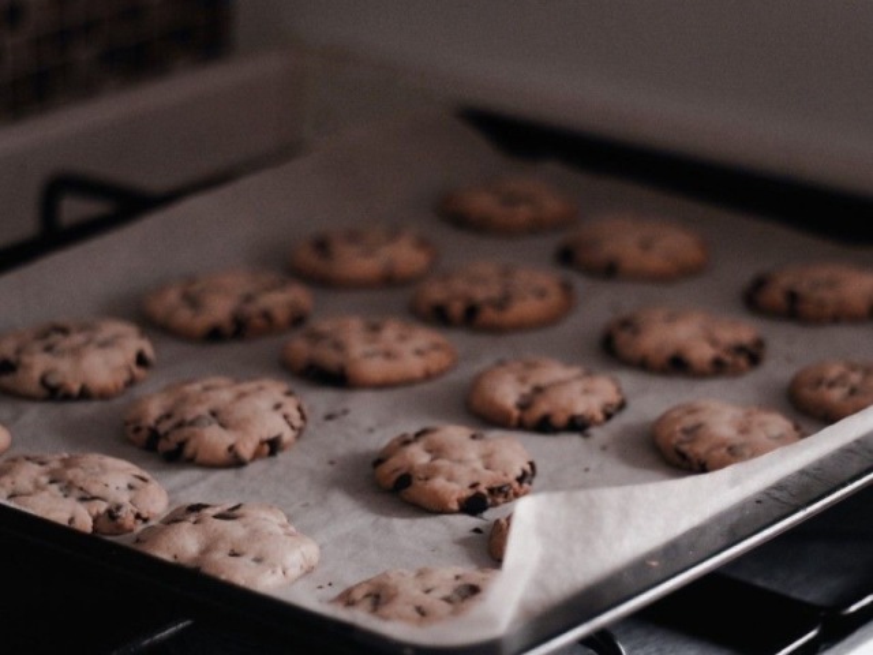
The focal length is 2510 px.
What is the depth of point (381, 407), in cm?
117.0
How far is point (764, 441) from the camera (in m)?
1.11
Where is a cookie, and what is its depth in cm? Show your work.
Position in the image: (232, 543)
Endpoints: (139, 532), (318, 556)
Apparent size = √((318 − 139)² + (556 − 532)²) = 181 px
Real size ≈ 7.2 cm
Depth = focal length × real size ÷ apparent size = 2510 × 7.2 ÷ 181 = 99.8 cm
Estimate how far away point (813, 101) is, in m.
1.33
